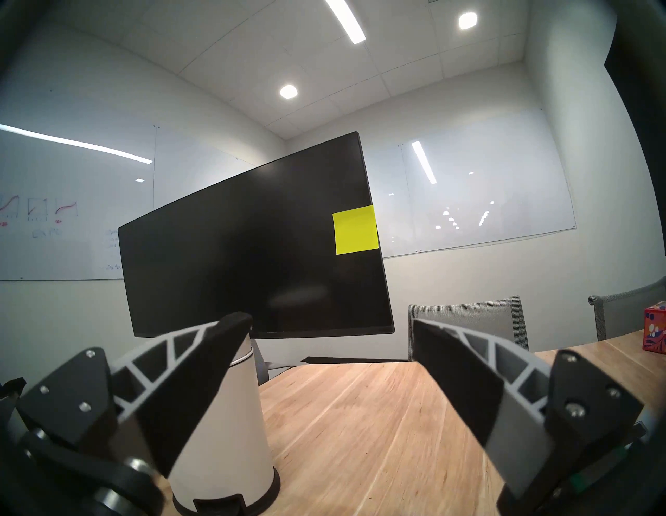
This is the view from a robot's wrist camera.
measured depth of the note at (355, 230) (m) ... 0.44
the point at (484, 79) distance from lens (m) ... 2.32
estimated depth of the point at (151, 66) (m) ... 1.80
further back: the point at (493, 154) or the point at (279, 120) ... point at (279, 120)
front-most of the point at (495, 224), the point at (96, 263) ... point at (96, 263)
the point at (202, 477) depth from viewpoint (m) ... 0.28
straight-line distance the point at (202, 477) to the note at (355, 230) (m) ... 0.44
